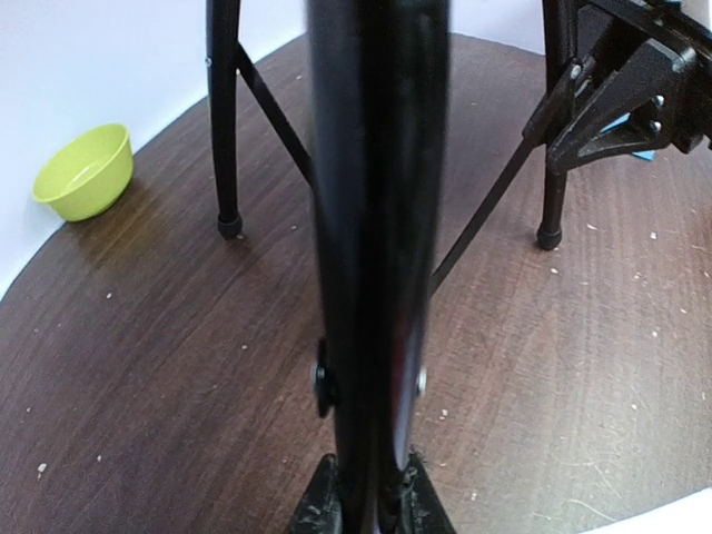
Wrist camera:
Query: Looking at this photo, what's the depth of the small lime-green bowl seen at <83, 169>? Answer in millimetres. Answer in a sentence.
Result: The camera is 305 millimetres from the small lime-green bowl seen at <83, 169>.
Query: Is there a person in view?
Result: No, nobody is visible.
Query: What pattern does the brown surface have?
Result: Dark wood grain.
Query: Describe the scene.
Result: A thick black pole runs down the middle of the view, in front of thin black legs and braces standing on a brown wood-look surface scattered with pale specks. A lime-green bowl sits at the left by a white wall. At the upper right is a black mechanical part with a bit of something blue behind it.
